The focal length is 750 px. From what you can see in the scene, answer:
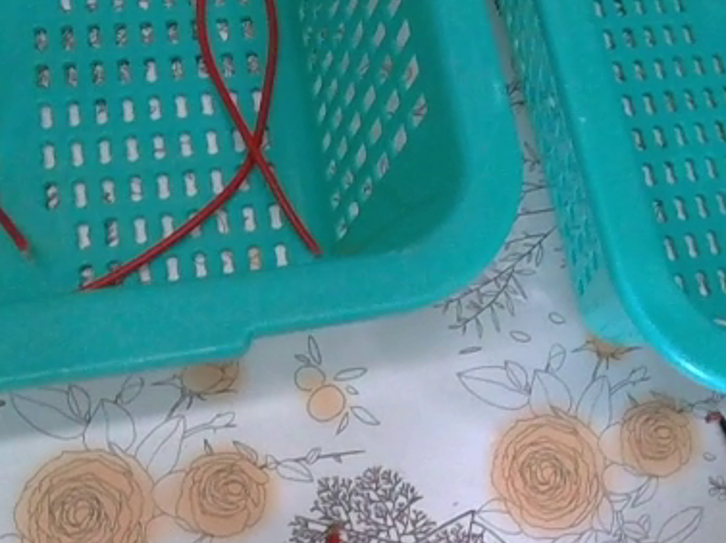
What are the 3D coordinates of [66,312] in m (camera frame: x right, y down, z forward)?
(-0.054, 0.008, 0.142)

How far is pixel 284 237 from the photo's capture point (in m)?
0.263

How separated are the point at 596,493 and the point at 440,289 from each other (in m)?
0.131

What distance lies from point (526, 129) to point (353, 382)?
0.382 feet

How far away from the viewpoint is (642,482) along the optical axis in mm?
245

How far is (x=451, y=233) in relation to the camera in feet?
0.509

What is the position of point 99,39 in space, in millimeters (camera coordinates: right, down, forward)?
(-94, -83, 285)

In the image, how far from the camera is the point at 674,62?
304 millimetres

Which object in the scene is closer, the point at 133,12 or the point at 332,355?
the point at 332,355

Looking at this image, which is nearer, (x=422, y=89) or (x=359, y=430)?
(x=422, y=89)

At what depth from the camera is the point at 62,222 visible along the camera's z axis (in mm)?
257

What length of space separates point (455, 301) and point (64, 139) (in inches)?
5.70

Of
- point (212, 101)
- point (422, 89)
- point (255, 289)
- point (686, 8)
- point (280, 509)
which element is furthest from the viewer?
point (686, 8)

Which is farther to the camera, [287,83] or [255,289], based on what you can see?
[287,83]

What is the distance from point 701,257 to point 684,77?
7.8 centimetres

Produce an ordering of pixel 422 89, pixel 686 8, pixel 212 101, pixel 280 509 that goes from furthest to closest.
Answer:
pixel 686 8
pixel 212 101
pixel 280 509
pixel 422 89

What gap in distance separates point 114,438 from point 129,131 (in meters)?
0.106

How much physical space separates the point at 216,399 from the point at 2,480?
0.067m

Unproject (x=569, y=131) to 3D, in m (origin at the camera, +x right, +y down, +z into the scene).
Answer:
(0.046, -0.031, 0.168)

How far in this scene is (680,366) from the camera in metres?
0.151

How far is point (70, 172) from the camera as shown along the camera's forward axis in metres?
0.264

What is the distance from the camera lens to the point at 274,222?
267 millimetres

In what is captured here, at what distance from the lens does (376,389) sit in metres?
0.249
